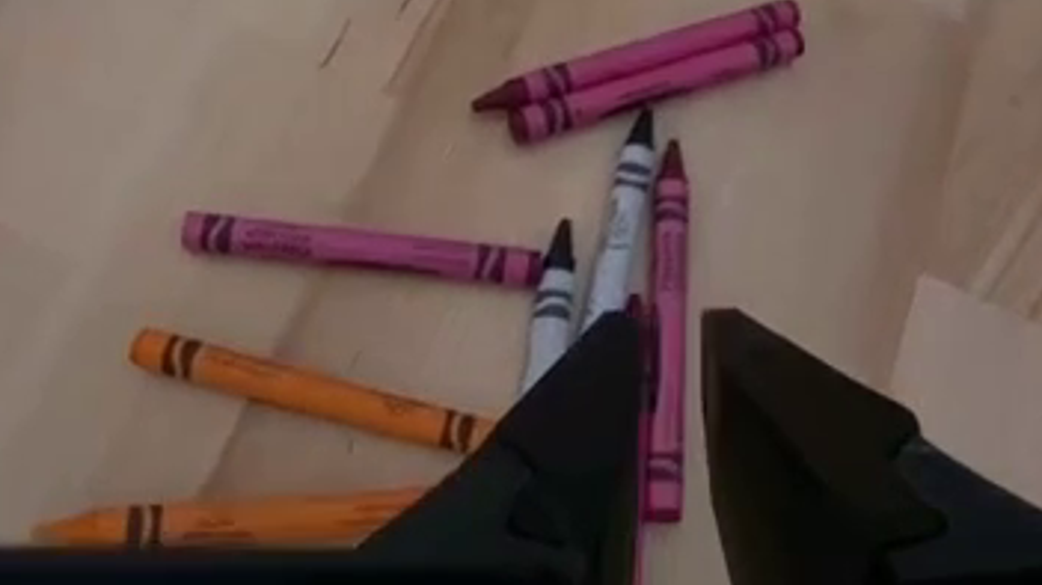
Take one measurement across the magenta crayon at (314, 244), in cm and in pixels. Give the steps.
Actual span ≈ 8.0 cm
Opposite edges: (182, 230), (542, 269)
Span in the image = sqrt((542 - 182)^2 + (269 - 230)^2) = 362 px
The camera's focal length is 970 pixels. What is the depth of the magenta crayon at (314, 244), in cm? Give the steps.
Distance = focal length * actual span / span in the image = 970 * 8.0 / 362 = 21.4 cm
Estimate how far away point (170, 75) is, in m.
0.23
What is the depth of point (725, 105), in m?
0.25
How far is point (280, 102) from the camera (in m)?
0.23
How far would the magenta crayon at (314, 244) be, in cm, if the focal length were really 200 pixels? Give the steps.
Distance = focal length * actual span / span in the image = 200 * 8.0 / 362 = 4.4 cm
